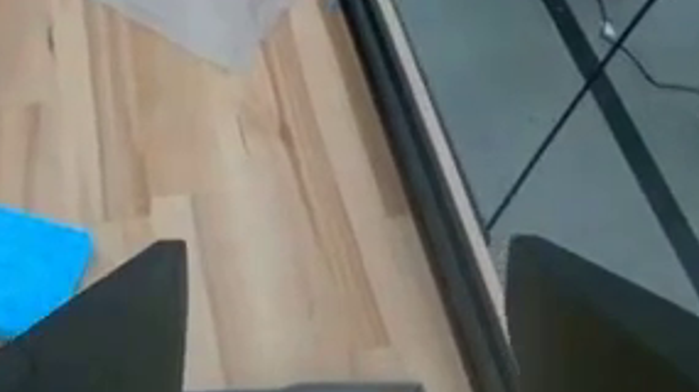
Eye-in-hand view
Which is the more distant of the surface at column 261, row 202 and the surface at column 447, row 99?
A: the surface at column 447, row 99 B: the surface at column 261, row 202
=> A
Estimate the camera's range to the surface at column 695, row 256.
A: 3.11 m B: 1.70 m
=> B
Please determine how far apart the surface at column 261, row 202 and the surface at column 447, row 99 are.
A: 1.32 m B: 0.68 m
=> A
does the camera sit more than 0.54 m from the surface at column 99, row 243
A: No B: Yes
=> A
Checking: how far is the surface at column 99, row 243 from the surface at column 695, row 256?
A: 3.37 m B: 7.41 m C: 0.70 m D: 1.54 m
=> D
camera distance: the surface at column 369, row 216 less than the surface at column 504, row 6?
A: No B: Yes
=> B
